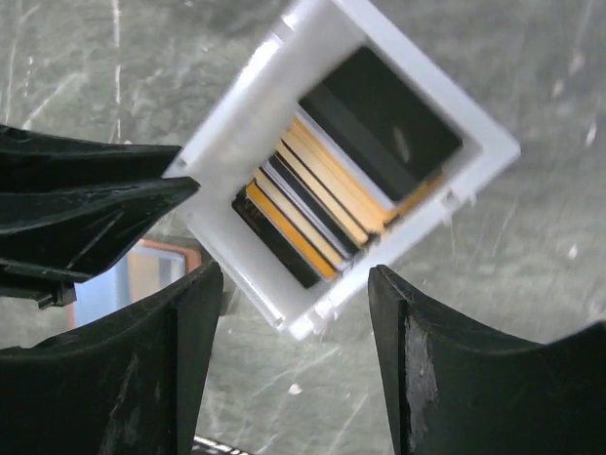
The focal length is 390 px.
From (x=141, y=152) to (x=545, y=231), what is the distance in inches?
9.36

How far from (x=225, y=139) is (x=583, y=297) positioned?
228 mm

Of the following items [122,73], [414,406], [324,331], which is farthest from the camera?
[122,73]

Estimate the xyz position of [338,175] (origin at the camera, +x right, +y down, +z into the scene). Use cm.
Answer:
(2.2, -3.3, 23.9)

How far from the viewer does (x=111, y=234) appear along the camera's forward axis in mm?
208

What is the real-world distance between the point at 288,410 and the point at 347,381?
0.061 meters

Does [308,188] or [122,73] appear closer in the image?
[308,188]

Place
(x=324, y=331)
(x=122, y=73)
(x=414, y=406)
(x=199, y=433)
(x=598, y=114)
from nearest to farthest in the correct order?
(x=414, y=406) → (x=598, y=114) → (x=324, y=331) → (x=122, y=73) → (x=199, y=433)

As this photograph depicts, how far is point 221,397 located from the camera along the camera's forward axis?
33.4 cm

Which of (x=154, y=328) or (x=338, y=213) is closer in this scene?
(x=154, y=328)

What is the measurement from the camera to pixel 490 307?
243 millimetres

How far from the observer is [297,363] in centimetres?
30.1

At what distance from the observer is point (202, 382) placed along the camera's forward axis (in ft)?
0.416

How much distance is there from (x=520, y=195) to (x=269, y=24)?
19.9 cm

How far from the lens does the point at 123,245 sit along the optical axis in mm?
219

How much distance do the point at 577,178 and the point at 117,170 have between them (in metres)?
0.260

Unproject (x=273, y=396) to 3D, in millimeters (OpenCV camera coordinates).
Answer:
(-24, 138, 314)

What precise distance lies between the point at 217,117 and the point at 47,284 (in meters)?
0.126

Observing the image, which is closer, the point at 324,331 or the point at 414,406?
the point at 414,406

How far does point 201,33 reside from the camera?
0.281 metres

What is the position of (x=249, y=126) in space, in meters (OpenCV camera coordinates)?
(-0.030, -0.057, 0.215)

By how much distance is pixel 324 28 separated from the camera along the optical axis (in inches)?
7.25

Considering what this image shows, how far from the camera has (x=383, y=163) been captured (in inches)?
8.56
